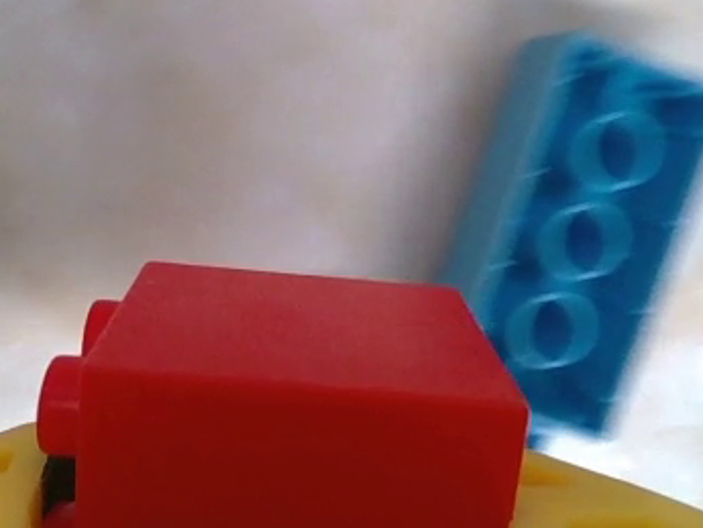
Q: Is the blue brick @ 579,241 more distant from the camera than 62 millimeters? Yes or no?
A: Yes
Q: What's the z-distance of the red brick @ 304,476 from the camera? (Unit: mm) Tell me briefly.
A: The depth is 59 millimeters.
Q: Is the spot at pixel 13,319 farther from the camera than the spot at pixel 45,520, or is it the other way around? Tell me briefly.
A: the spot at pixel 13,319
